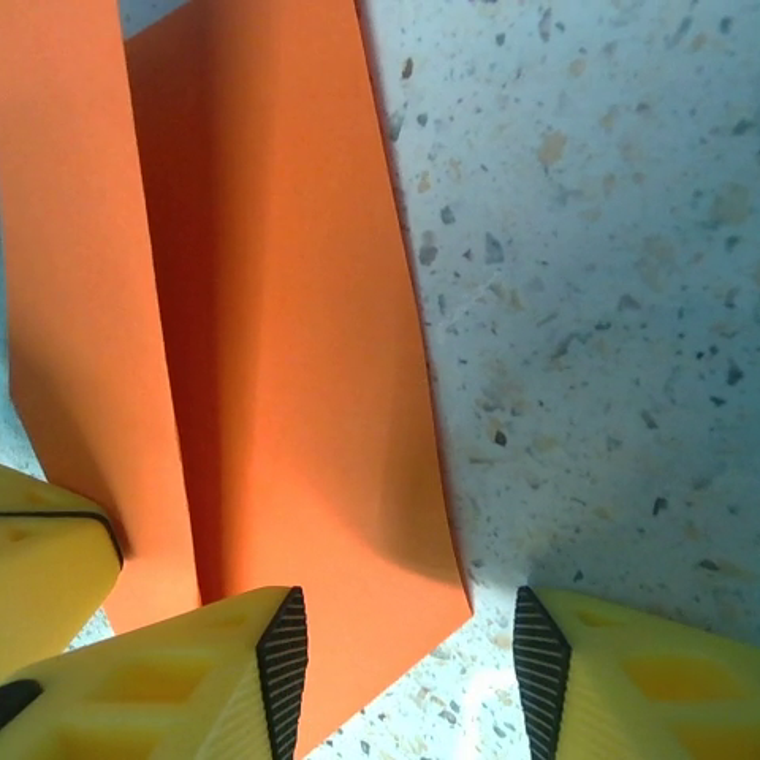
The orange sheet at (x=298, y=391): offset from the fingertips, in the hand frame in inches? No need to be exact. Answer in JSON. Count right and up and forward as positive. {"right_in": -1, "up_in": 1, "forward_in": 1}
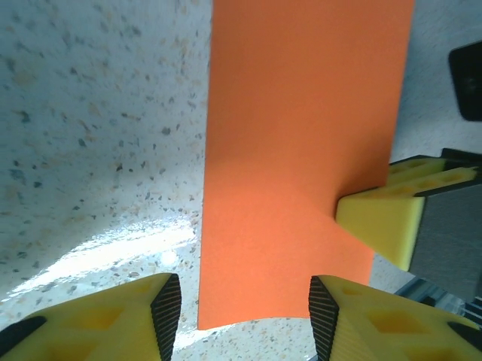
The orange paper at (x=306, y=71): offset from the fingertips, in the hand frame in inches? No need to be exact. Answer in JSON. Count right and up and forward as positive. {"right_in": 1, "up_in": 2, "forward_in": 3}
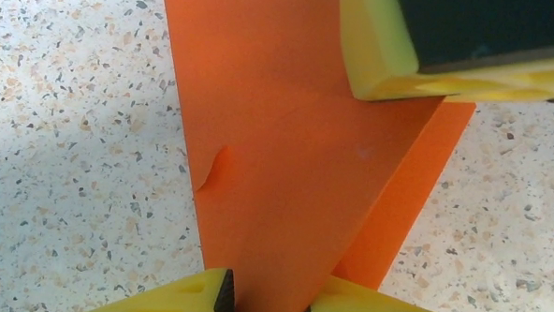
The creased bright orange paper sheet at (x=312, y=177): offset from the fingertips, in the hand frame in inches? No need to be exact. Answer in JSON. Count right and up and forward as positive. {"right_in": 1, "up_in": 1, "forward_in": 1}
